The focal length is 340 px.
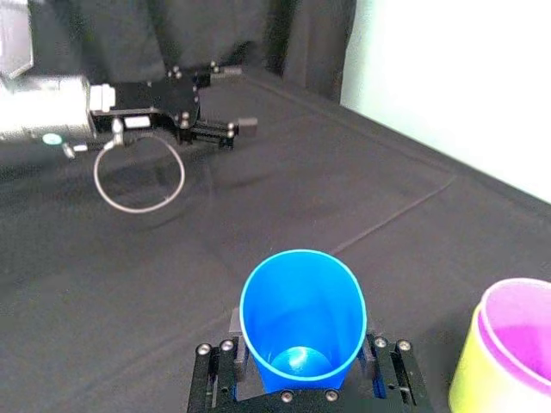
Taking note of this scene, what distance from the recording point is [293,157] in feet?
1.550

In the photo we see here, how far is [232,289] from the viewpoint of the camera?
30.0cm

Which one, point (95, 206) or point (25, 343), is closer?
point (25, 343)

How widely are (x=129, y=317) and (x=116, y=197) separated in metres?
0.178

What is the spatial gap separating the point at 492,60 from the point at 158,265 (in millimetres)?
671

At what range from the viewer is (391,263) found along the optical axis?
0.321m

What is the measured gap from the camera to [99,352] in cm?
25.6

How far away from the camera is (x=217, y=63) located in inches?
30.40

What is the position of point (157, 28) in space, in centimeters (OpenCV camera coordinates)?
(-24.8, -37.4, 68.5)

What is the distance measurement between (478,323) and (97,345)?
0.262m

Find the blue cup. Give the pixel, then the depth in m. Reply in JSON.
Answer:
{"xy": [301, 313], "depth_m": 0.192}

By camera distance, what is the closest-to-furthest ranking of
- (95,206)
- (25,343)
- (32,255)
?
(25,343) < (32,255) < (95,206)

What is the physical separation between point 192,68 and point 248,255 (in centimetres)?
20.7

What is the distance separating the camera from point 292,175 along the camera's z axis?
436mm

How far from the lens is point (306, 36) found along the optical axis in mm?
808

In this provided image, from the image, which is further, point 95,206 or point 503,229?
point 95,206

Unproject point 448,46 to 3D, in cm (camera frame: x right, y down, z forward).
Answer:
(34.0, -33.1, 67.2)

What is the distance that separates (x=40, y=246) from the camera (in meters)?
0.344
